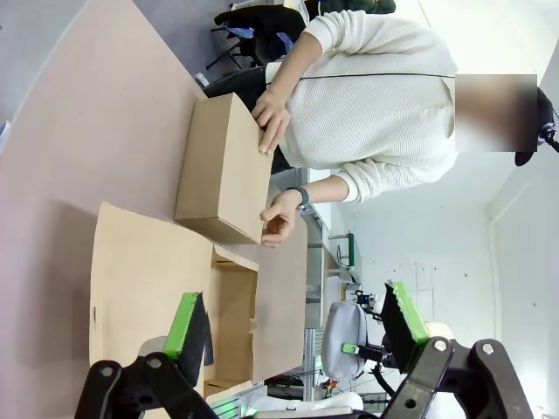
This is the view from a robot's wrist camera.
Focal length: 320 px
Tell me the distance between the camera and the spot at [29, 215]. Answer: about 0.288 m
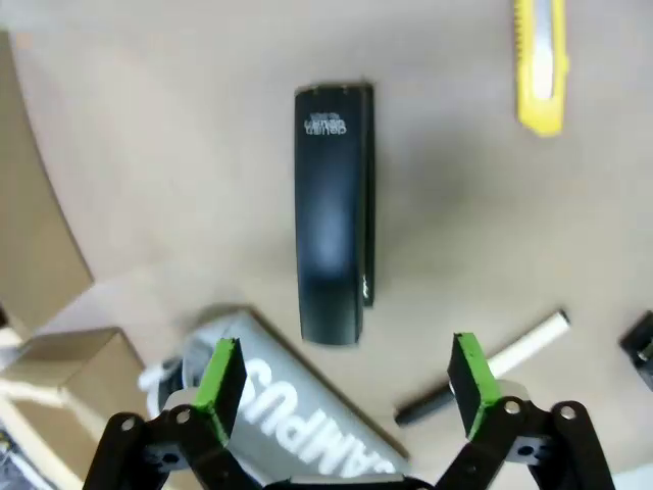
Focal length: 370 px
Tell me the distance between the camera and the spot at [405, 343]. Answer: about 0.221 m
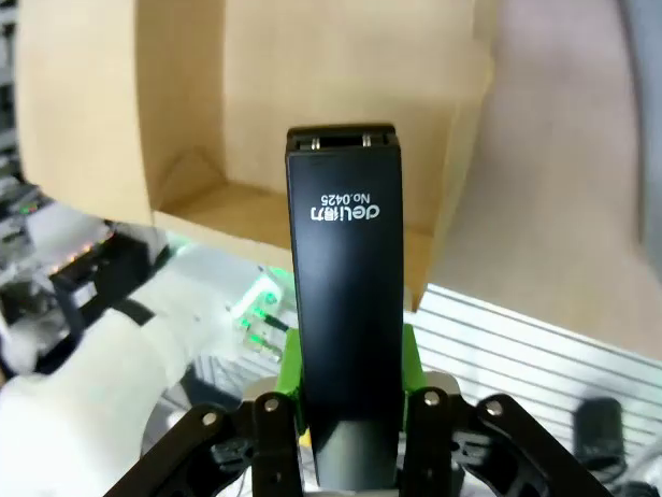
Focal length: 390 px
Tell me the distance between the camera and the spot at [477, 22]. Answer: about 0.127 m
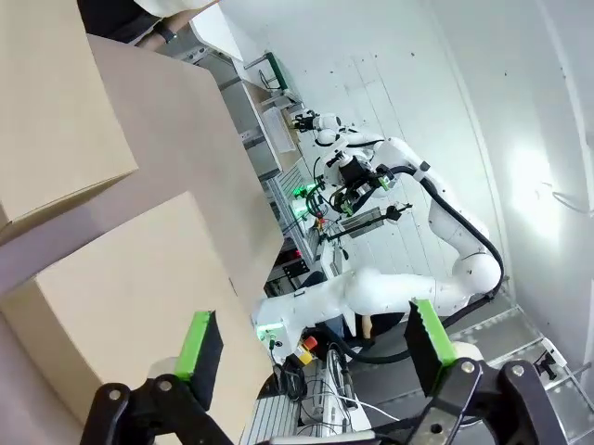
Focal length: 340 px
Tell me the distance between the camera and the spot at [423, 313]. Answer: about 0.127 m
